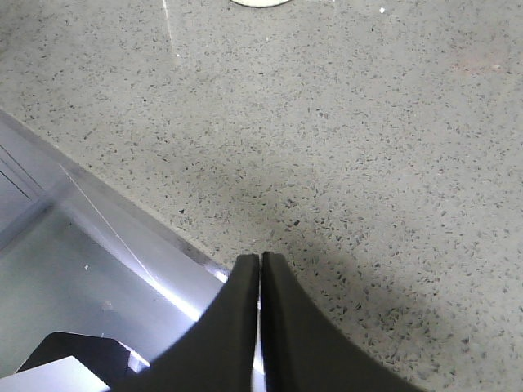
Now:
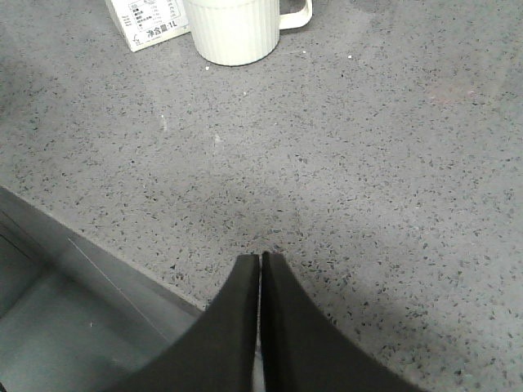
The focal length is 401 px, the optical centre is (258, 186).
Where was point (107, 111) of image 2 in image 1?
[120, 45]
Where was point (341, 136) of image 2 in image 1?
[366, 94]
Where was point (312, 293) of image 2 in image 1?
[323, 250]
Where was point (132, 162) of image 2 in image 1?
[144, 101]
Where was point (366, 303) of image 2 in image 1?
[377, 265]
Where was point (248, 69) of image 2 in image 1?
[272, 13]
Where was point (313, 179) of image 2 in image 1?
[333, 135]
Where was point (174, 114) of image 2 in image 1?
[191, 55]
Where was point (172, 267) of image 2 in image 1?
[181, 211]
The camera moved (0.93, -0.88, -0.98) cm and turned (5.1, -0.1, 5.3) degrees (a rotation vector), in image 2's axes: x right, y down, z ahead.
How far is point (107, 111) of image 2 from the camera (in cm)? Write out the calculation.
Match in image 1: (120, 45)
Lens distortion: small
With the camera's turn undone = (120, 45) rotated by (-5.1, 0.1, -5.3) degrees = (114, 97)
Disparity in y = 97 - 111 = -14 px
Pixels from centre = 97 - 186 = -89 px
Depth = (focal length * move down - pixels from centre * move ahead) / disparity = (401 * (-0.88) - (-89) * (-0.98)) / (-14) = (-352.88 - 87.22) / (-14) = -440.1 / (-14) = 31.4 cm
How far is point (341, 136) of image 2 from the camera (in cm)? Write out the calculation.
Match in image 1: (366, 94)
Lens distortion: small
With the camera's turn undone = (366, 94) rotated by (-5.1, 0.1, -5.3) degrees = (358, 121)
Disparity in x = 358 - 341 = 17 px
Pixels from centre = 358 - 258 = 100 px
Depth = (focal length * move right - pixels from centre * move ahead) / disparity = (401 * 0.93 - 100 * (-0.98)) / 17 = (372.93 - (-98)) / 17 = 470.93 / 17 = 27.7 cm
